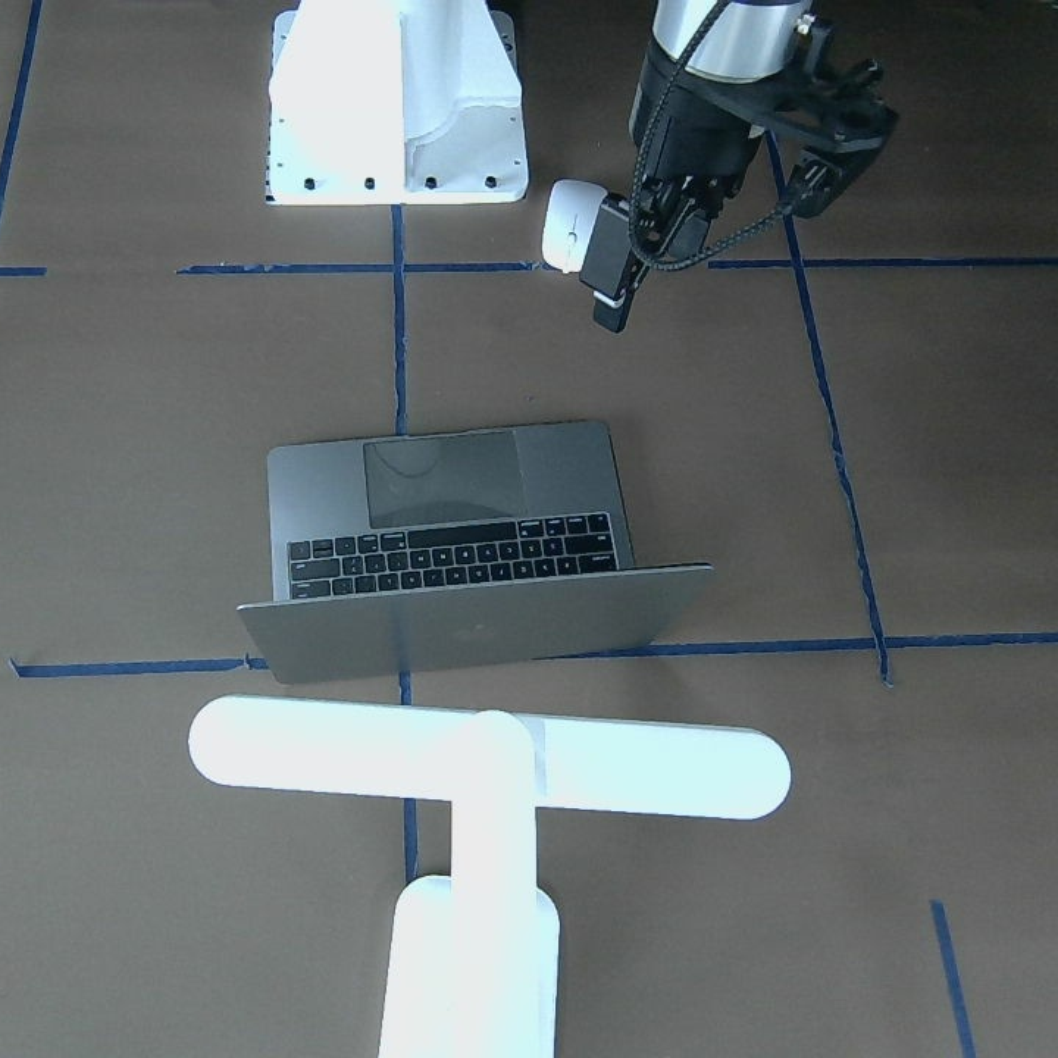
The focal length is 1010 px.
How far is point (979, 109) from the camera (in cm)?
112.3
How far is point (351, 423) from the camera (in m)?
0.923
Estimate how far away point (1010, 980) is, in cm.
75.3
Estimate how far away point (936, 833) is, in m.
0.794
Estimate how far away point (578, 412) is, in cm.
93.6
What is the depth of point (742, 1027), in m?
0.733
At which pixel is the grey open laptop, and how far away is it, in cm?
(353, 573), 85.2 cm
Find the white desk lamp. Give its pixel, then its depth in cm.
(472, 966), 42.2 cm
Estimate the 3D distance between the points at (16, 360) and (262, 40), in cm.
46.3
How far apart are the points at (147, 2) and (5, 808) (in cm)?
87.7
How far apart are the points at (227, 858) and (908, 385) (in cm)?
74.4
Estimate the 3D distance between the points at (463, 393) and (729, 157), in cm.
42.3
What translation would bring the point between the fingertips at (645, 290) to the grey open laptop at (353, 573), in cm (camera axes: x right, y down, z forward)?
-21.6, 19.5, 17.6
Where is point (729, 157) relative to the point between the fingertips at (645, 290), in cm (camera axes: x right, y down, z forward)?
2.5, -4.2, -12.3
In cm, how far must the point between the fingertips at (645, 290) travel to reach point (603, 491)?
25.3
